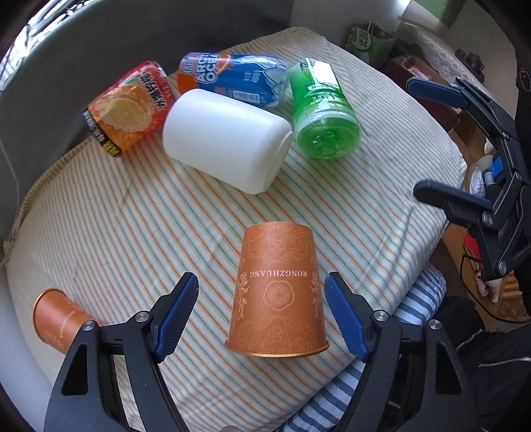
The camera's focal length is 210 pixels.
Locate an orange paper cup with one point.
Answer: [278, 292]
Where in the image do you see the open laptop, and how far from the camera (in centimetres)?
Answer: I can't answer that: there isn't an open laptop in the photo.
